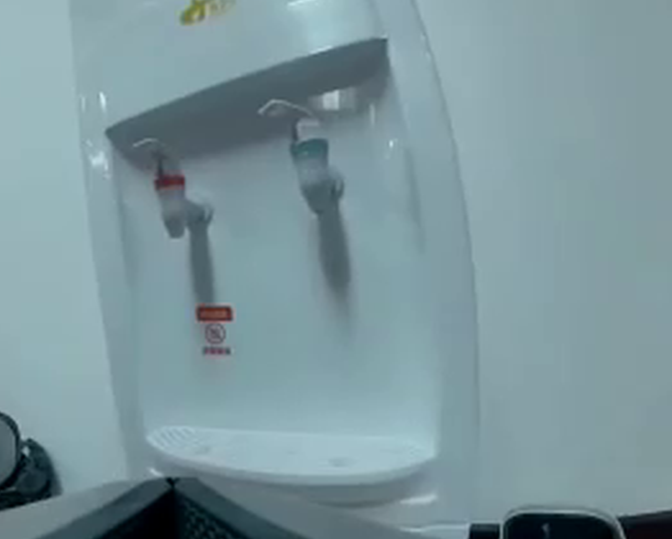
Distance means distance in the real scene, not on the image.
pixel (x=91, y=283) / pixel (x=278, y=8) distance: 44.8 cm.
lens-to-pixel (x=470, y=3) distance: 41.2 cm.
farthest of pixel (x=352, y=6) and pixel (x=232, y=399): Pixel (x=232, y=399).
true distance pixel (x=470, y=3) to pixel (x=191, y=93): 34.5 cm.
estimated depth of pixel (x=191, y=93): 26.3 cm.
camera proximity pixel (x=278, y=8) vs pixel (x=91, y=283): Pixel (x=278, y=8).
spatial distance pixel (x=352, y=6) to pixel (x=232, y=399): 30.5 cm.
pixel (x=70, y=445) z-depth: 49.7 cm.
